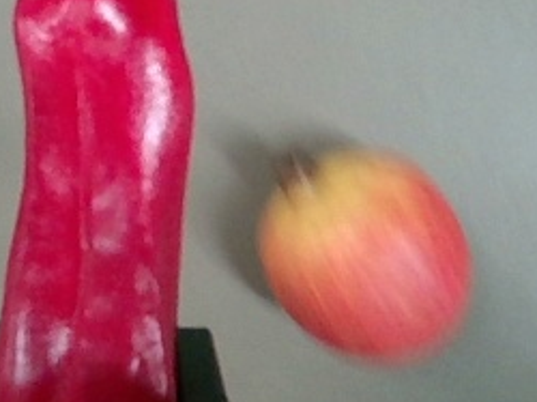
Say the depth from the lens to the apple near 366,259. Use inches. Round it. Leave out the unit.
11

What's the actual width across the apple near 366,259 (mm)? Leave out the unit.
73

